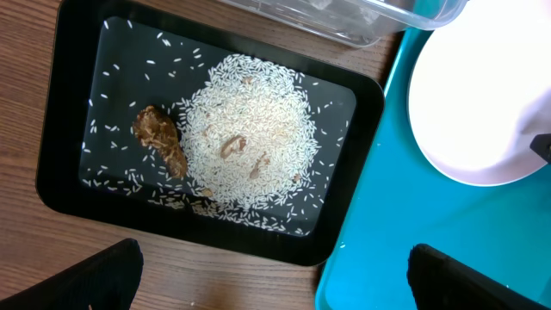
### Is the target, the white plate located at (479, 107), left or right of where the fingers are?
A) right
B) left
A) right

### Is the target, the teal tray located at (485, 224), left or right of where the fingers are?
A) left
B) right
B) right

### What forward advance puts the fingertips level with the white plate?
A) 11 cm
B) 21 cm
B) 21 cm

